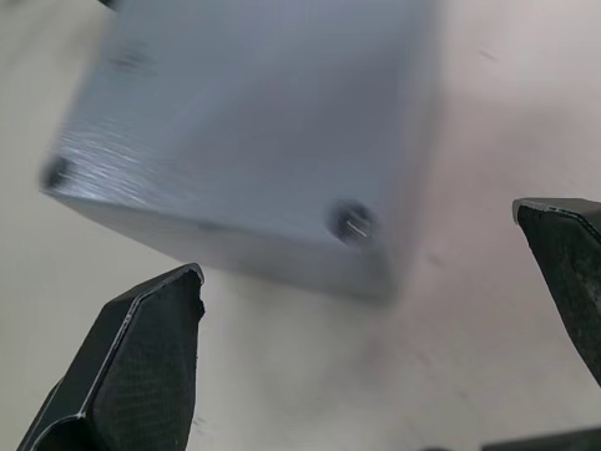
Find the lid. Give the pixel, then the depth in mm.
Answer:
[257, 82], 97 mm

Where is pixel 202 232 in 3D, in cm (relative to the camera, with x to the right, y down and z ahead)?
(-1.9, 0.1, 9.9)

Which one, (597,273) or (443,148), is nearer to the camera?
(597,273)

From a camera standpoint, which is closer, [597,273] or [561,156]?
[597,273]

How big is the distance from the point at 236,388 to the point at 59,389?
2.22 inches

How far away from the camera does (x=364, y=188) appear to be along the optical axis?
0.282 ft

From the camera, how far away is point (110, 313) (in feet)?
0.27

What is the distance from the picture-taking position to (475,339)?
11.7 centimetres

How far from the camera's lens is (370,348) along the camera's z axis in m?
0.12

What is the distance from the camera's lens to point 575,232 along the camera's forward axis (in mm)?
79

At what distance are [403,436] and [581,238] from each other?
0.06 metres

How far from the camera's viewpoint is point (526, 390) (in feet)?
0.36

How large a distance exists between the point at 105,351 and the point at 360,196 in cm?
4.7

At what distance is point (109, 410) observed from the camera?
0.218ft

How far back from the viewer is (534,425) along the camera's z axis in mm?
108

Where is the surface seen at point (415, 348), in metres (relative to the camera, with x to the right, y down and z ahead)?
(0.028, 0.030, 0.119)

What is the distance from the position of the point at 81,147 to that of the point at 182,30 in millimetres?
33
